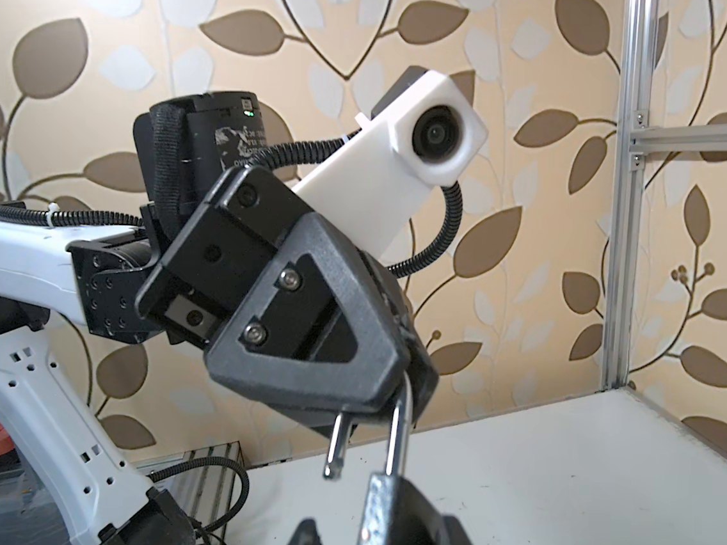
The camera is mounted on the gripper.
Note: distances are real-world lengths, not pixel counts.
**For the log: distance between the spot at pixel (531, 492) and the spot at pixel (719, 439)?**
12.6 in.

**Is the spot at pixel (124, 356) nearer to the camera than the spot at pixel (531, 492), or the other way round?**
The spot at pixel (531, 492).

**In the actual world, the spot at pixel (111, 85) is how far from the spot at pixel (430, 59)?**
17.9 in.

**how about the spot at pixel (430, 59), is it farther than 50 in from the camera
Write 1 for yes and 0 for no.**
0

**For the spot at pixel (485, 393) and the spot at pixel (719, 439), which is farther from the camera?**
The spot at pixel (485, 393).

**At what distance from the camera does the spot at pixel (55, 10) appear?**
23.2 in.

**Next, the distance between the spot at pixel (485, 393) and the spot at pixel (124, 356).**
25.1 in.

